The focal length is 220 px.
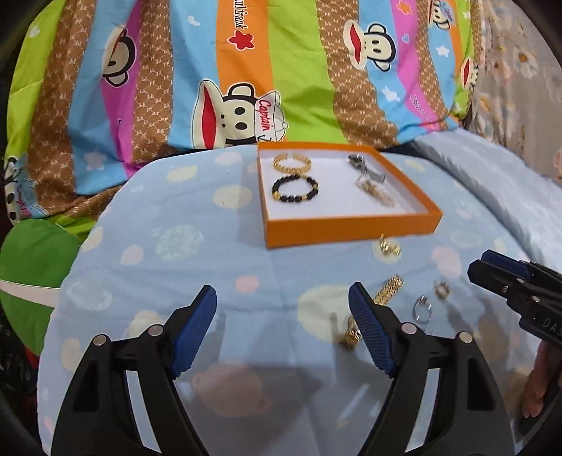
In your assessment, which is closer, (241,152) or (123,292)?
(123,292)

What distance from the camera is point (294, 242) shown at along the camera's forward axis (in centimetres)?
19.8

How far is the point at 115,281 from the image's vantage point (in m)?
0.16

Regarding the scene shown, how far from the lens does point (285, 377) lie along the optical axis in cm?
11.5

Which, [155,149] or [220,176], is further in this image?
[155,149]

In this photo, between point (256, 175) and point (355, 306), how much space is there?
0.783 feet

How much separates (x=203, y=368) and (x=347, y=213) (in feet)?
0.70

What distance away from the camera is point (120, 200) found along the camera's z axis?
256 millimetres

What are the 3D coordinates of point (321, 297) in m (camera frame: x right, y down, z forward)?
(0.032, 0.055, 0.161)

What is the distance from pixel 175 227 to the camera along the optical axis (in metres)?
0.22

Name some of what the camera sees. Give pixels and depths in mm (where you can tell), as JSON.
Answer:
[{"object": "orange tray", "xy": [348, 226], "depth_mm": 193}, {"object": "pearl bracelet", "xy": [376, 192]}, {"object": "black bead bracelet", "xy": [295, 189]}, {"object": "gold bracelet", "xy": [292, 162]}, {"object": "green cushion", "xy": [32, 267]}, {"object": "striped cartoon-monkey quilt", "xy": [246, 88], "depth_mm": 406}]

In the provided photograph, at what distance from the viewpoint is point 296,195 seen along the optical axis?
10.47 inches

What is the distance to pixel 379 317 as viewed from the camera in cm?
7.9

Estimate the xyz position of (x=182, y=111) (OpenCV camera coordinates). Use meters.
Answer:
(-0.218, -0.261, 0.396)

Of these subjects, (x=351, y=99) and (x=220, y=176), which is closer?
(x=220, y=176)

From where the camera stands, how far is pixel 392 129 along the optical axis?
1.432 feet

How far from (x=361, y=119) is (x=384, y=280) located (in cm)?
42.8

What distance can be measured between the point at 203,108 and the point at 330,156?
0.953ft
